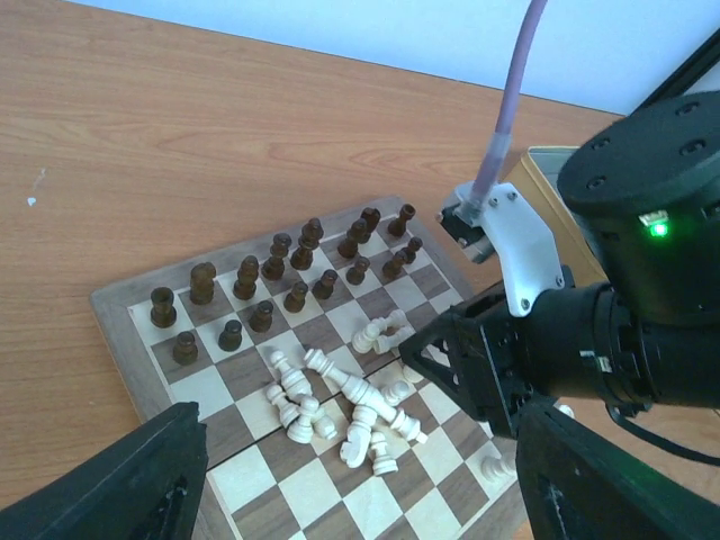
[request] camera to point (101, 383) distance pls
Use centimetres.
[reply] 29.0 cm, roughly.
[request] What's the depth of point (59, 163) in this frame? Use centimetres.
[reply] Looks like 36.8 cm.
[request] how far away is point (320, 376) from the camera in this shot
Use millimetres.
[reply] Roughly 316 mm.
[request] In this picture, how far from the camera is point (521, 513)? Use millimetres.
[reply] 312 mm from the camera.
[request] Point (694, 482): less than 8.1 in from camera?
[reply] Nope.
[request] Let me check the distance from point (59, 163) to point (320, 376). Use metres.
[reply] About 0.285 m, straight-line.
